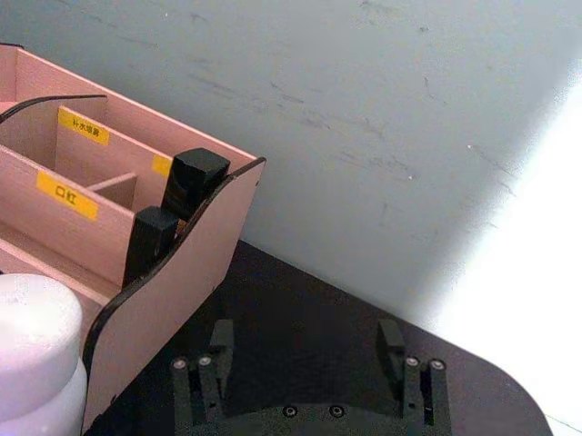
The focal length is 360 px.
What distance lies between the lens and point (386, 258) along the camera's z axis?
41.6cm

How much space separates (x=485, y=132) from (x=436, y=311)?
0.685ft

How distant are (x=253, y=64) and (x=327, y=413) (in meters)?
0.359

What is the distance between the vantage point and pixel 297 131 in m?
0.394

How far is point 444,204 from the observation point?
0.377 metres

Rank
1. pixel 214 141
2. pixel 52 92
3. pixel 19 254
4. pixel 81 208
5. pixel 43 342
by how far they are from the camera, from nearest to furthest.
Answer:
1. pixel 43 342
2. pixel 19 254
3. pixel 81 208
4. pixel 214 141
5. pixel 52 92

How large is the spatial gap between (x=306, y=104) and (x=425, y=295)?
0.257 m

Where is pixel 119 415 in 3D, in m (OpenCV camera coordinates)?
(-0.107, 0.126, 0.226)

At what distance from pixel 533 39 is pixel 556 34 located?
17 millimetres

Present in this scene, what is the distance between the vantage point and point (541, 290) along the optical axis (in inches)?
14.94

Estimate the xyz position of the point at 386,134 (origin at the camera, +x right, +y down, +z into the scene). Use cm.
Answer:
(10.2, -8.6, 36.9)

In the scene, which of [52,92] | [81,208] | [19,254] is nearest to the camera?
[19,254]

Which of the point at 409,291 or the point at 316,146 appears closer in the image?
the point at 316,146

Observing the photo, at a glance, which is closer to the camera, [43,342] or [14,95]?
[43,342]

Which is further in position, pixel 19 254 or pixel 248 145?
pixel 248 145

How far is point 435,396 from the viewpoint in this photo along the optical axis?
12.1cm

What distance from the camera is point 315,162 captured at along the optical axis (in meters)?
0.400

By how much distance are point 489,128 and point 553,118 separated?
5.2 centimetres

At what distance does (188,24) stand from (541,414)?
543 mm

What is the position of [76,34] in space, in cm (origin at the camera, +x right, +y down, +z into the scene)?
(-25.5, -22.2, 42.8)

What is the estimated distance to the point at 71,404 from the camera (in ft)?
0.380

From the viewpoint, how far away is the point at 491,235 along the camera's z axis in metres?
0.374

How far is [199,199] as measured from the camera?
0.235 meters
